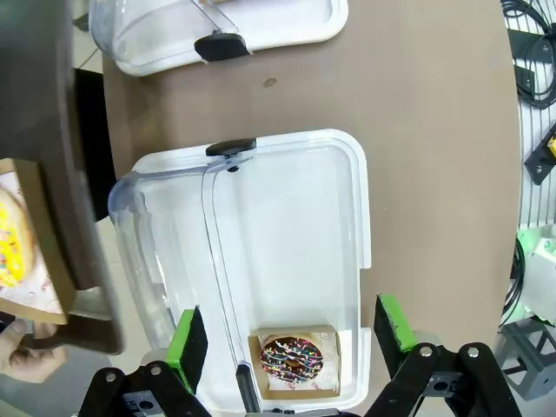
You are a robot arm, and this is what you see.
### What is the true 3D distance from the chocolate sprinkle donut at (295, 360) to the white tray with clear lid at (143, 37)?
50.1 centimetres.

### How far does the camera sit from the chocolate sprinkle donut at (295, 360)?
42.1 centimetres.

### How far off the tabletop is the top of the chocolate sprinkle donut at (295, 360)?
4.4 centimetres.

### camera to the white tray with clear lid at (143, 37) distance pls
35.5 centimetres.

